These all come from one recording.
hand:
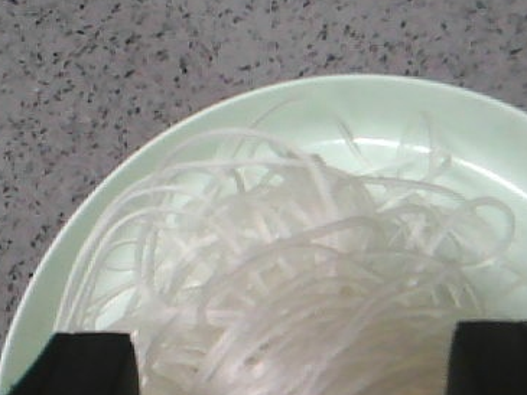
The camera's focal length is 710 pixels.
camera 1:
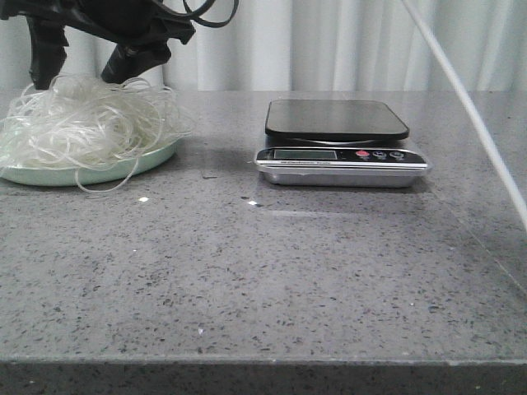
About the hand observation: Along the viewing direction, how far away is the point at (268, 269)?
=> 20.3 cm
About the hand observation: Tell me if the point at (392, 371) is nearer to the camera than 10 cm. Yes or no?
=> no
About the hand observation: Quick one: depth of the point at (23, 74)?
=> 25.1 cm
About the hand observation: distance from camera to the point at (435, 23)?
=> 23.1 cm
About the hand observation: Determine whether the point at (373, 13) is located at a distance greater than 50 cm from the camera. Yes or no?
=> no
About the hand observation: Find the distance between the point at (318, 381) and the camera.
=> 17.5 cm
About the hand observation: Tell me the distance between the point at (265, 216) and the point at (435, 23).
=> 8.6 cm
